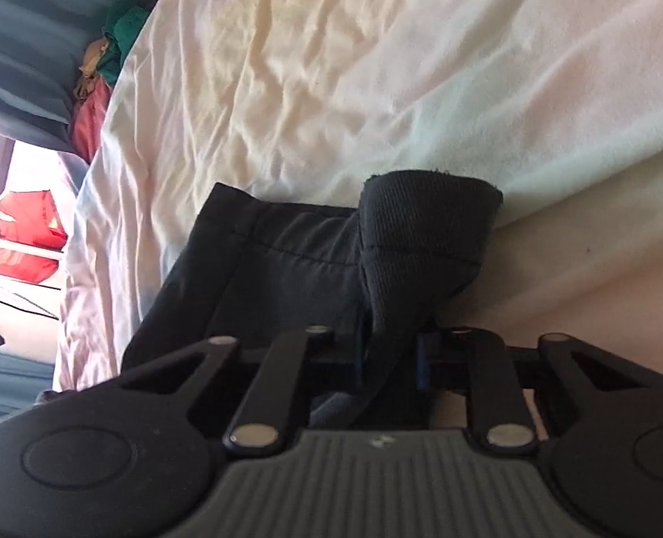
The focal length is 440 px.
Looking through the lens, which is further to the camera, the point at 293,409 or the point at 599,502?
the point at 293,409

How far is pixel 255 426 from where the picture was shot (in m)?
0.065

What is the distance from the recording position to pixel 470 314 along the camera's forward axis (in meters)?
0.147

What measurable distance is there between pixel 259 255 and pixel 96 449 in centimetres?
16.9

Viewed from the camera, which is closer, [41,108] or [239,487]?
[239,487]

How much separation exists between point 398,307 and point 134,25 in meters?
1.177

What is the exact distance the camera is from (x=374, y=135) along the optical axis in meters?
0.206

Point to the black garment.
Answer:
[282,265]

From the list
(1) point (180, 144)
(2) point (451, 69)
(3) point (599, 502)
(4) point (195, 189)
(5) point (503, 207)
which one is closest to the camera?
(3) point (599, 502)

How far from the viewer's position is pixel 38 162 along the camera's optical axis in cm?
124.4

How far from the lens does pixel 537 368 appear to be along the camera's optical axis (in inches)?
3.35

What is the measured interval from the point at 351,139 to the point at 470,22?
0.282ft

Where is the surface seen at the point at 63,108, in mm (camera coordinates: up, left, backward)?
(494, 925, -1204)

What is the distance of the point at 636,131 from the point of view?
4.12 inches

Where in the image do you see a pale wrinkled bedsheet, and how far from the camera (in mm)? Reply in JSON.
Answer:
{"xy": [493, 19], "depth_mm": 153}

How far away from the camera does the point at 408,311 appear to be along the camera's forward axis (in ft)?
0.369

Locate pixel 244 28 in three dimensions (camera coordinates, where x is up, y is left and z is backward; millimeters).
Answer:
(215, 86, -351)

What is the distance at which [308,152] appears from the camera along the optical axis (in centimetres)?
24.4

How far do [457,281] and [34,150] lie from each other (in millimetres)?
1629
